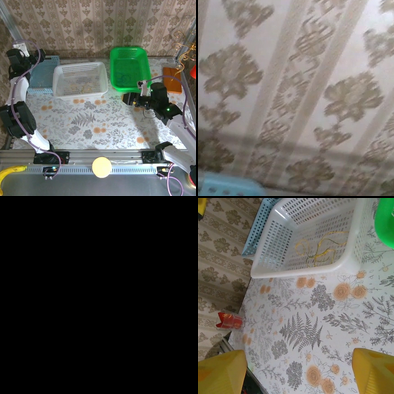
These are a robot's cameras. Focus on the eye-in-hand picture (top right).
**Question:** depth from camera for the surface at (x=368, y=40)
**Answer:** 363 mm.

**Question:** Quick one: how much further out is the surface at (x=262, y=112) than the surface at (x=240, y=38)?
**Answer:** 65 mm.

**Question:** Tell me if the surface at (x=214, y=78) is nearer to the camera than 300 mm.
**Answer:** No.

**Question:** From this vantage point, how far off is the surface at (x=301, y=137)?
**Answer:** 441 mm.

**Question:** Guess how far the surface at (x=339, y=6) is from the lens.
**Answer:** 336 mm.

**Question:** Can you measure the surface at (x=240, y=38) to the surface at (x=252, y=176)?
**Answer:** 217 mm.

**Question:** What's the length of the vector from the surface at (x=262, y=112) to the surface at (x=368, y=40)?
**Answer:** 139 mm.

